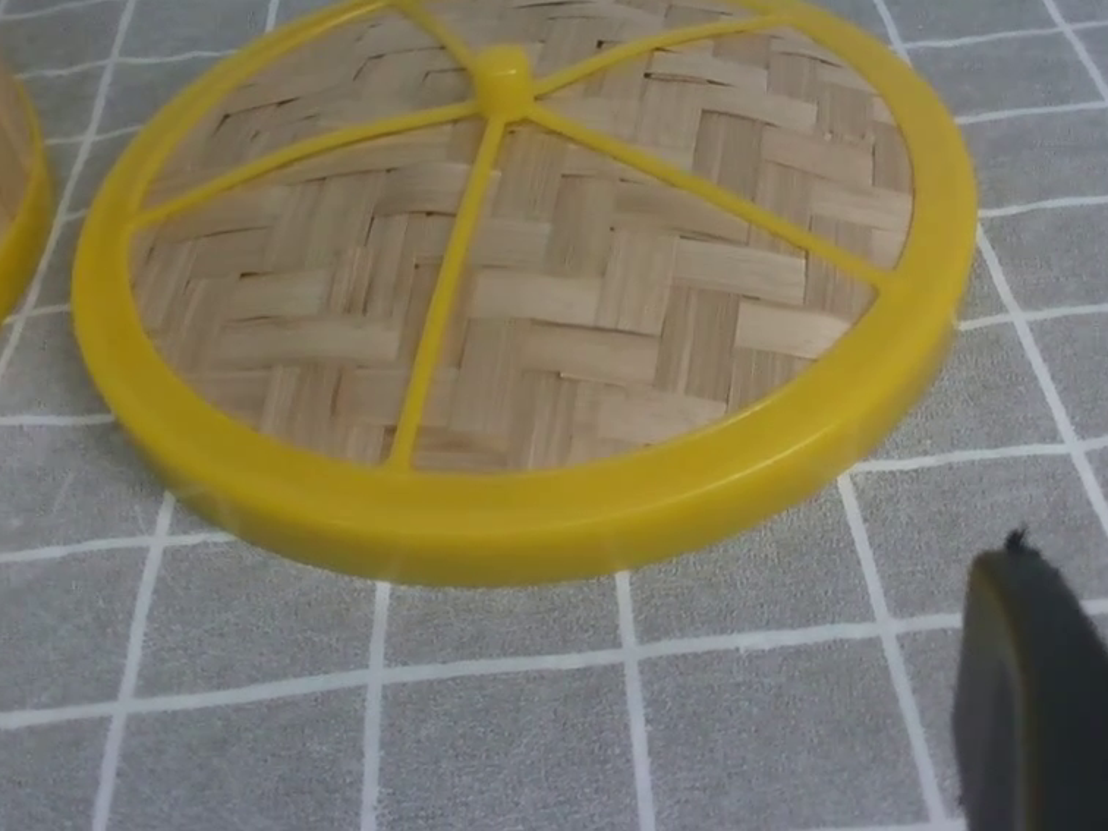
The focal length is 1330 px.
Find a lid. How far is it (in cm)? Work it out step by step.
Location: (510, 263)
Edges: (73, 321), (974, 227)
Size in the image = sqrt((974 - 73)^2 + (321 - 227)^2) = 906 px
Physical size: about 21.2 cm
Distance = focal length * physical size / size in the image = 1330 * 21.2 / 906 = 31.1 cm
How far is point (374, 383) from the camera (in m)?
0.282
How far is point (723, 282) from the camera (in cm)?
29.1
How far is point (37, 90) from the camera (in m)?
0.424
